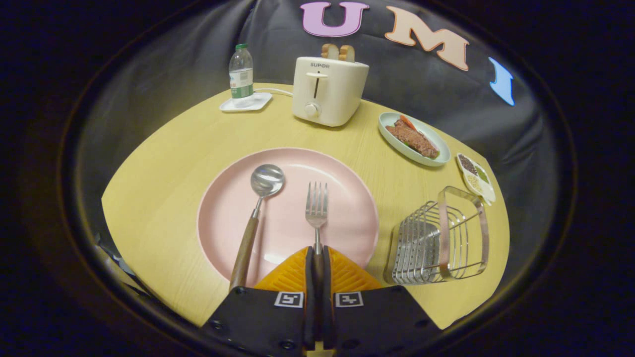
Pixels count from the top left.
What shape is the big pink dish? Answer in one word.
Round
Does the camera see point (328, 213) at a greater distance than point (203, 94)? Return JSON.
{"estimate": false}
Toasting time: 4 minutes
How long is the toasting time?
4 minutes
Would you say point (374, 165) lies more than 630 mm from where the camera is? Return JSON.
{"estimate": false}
From where this photo was taken, how far away is the fork near (316, 210) (millimeters)? Return JSON.
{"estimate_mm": 195}
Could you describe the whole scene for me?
A pale yellow table holds a large pink plate with a spoon and a fork over it, next to a wire basket. Behind them are a bottle, a cream toaster with bread in it and smaller dishes of food. Colourful letters hang on the dark backdrop, and a gripper reaches in from the bottom.
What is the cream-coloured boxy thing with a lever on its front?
A toaster
In this picture, how far from the camera is the pink plate near (233, 208) (millimeters)? Return JSON.
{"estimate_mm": 183}
